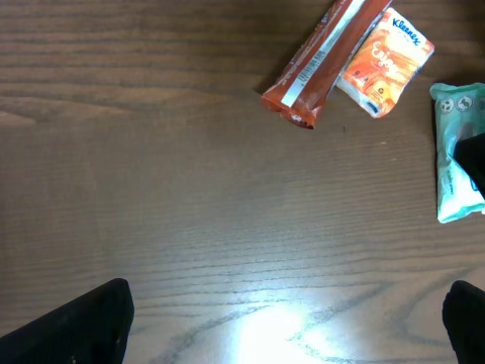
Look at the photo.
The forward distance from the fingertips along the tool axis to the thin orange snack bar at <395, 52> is 21.2 centimeters.
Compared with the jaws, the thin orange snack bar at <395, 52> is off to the right.
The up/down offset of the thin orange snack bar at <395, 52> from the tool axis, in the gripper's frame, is 5.1 centimeters up.
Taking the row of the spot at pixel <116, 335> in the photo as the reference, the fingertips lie above it.
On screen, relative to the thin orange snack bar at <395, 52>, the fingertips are lower.
